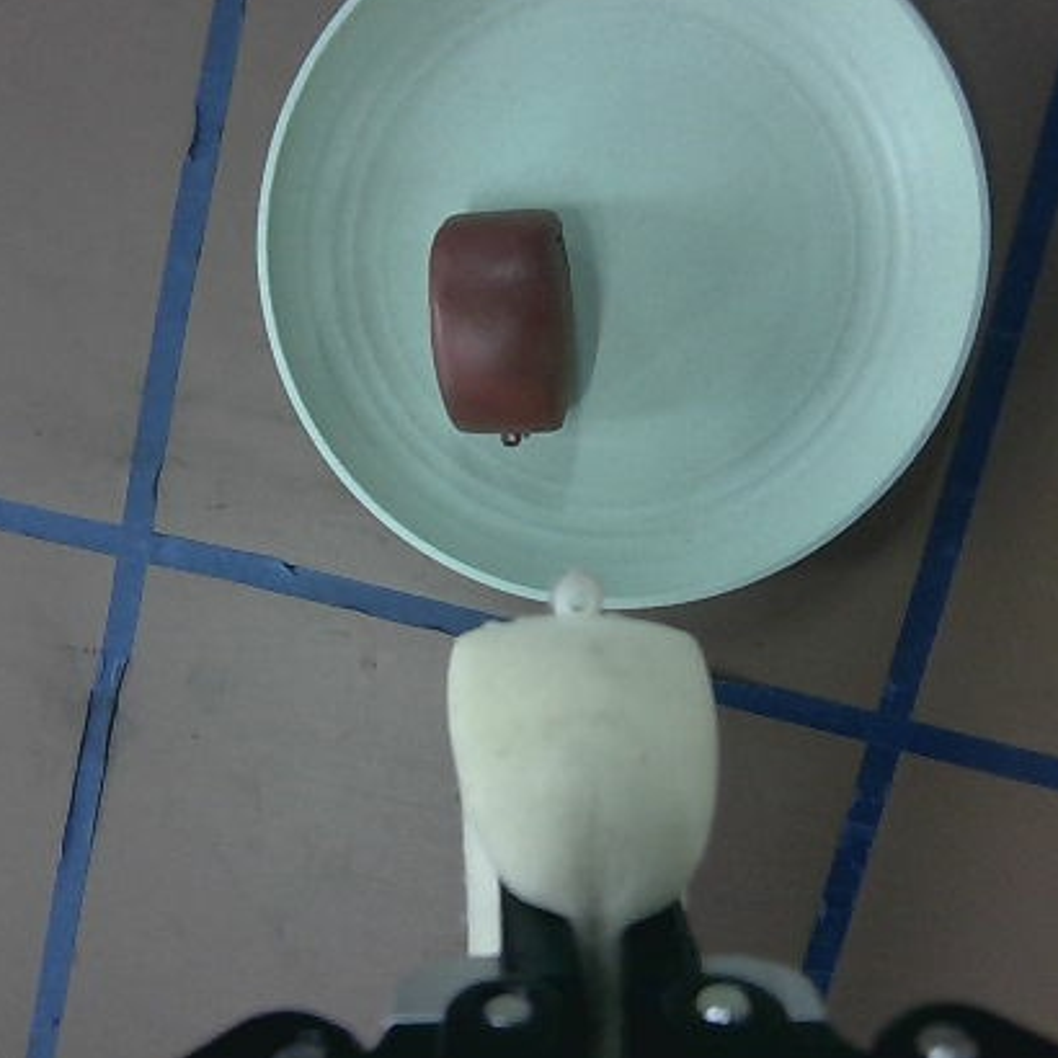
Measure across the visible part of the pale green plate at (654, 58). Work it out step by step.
Physical size: about 19.6 cm
Edges: (265, 195), (985, 280)
Size in the image = sqrt((985 - 265)^2 + (280 - 195)^2) = 725 px
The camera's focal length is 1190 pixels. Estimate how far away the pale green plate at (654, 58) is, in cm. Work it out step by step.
Depth = focal length * physical size / size in the image = 1190 * 19.6 / 725 = 32.2 cm
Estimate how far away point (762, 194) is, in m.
0.340
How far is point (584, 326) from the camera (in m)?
0.351
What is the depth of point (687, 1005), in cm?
11.5
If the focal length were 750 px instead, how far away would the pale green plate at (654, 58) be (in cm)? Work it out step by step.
Depth = focal length * physical size / size in the image = 750 * 19.6 / 725 = 20.3 cm
